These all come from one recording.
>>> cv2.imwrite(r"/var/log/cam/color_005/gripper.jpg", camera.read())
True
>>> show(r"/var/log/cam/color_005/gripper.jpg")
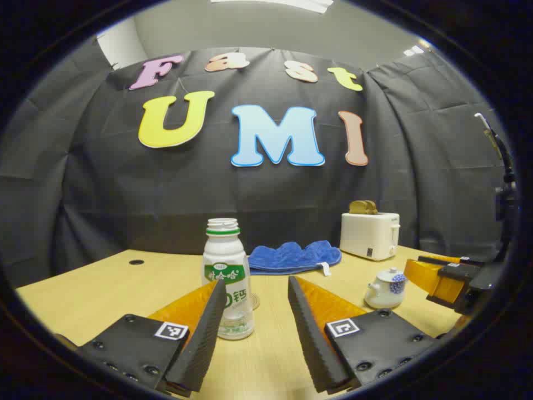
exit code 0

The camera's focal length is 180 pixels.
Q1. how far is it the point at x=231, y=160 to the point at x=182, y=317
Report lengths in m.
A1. 0.651

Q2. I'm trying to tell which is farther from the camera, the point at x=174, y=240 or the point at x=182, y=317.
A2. point at x=174, y=240

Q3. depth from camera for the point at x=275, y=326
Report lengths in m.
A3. 0.235

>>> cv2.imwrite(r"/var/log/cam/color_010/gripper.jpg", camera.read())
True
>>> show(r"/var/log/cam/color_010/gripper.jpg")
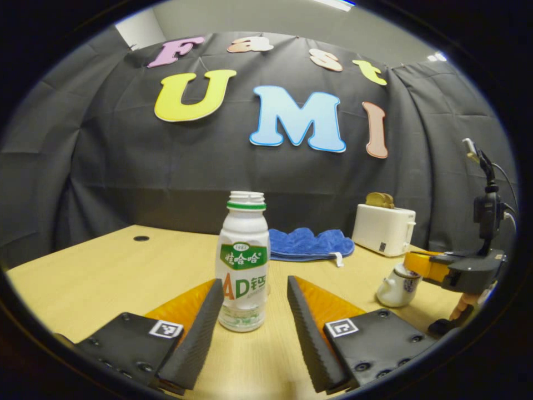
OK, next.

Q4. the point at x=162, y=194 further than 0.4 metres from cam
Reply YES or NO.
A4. YES

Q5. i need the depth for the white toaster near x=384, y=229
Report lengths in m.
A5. 0.514

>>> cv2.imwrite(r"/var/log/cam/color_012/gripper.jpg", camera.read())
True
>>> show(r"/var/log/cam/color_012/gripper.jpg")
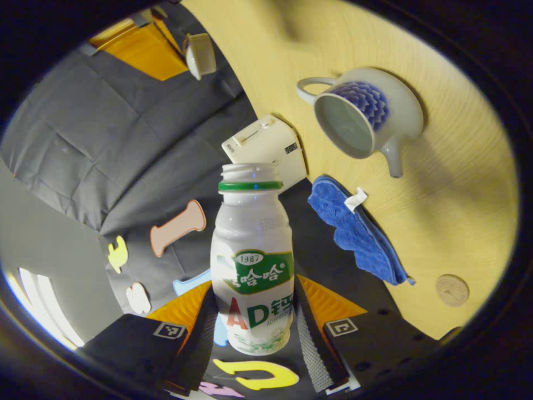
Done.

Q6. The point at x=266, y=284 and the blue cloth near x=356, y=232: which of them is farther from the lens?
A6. blue cloth near x=356, y=232

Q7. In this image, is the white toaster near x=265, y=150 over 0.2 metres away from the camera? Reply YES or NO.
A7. YES

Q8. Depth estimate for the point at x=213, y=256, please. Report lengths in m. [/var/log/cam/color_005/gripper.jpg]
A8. 0.189

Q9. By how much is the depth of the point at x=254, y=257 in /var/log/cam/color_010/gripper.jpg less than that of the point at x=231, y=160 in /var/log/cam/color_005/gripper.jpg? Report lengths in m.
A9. 0.494

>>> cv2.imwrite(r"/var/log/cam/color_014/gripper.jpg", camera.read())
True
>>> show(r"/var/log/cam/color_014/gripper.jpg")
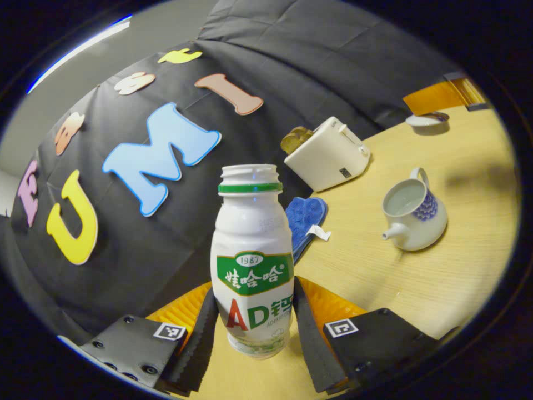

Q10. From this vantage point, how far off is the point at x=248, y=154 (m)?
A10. 0.618

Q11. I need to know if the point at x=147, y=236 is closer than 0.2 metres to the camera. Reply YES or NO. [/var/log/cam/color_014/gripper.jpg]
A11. NO

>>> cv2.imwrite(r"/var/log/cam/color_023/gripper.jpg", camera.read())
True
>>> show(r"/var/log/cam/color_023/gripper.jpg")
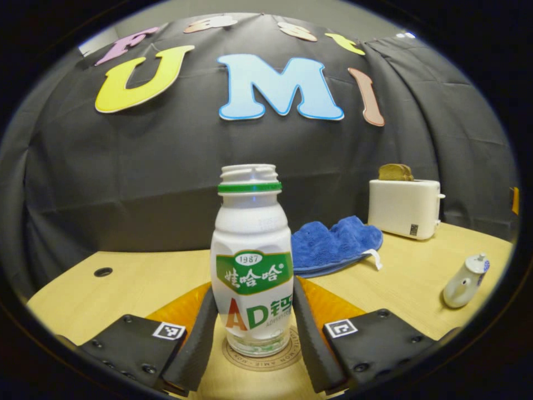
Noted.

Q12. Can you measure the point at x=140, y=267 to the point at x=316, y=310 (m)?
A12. 0.454

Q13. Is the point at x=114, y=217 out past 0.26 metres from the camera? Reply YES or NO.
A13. YES

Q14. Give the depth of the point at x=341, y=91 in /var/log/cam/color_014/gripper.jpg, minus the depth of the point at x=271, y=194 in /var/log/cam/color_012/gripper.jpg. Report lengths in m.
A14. 0.521

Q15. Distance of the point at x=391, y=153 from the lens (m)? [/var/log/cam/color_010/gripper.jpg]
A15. 0.691

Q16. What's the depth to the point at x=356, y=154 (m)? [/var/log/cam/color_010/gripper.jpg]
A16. 0.672

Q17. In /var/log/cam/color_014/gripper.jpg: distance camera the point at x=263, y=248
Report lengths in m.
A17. 0.093

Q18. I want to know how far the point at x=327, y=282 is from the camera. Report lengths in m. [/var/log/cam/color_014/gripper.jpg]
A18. 0.253

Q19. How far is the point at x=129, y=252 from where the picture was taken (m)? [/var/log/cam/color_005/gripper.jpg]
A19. 0.575

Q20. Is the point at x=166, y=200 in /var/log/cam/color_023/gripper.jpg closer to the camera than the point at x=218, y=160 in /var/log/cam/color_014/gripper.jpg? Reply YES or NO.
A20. YES

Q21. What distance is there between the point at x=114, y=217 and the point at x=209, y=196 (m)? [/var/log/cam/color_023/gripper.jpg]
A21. 0.307

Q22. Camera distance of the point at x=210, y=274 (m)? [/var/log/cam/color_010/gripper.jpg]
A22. 0.359

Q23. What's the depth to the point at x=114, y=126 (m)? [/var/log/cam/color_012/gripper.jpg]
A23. 0.535

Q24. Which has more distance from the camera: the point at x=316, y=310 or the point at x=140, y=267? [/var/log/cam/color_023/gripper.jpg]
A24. point at x=140, y=267

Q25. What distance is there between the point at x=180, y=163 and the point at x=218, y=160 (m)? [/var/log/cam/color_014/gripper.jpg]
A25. 0.132

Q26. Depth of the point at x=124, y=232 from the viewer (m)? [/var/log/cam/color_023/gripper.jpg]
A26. 0.392

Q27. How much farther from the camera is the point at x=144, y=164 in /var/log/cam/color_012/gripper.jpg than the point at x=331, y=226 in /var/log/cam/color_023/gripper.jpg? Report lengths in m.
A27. 0.147

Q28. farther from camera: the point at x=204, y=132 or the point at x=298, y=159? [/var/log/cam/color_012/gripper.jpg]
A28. point at x=204, y=132

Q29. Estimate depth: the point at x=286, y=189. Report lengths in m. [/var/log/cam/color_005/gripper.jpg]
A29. 0.696

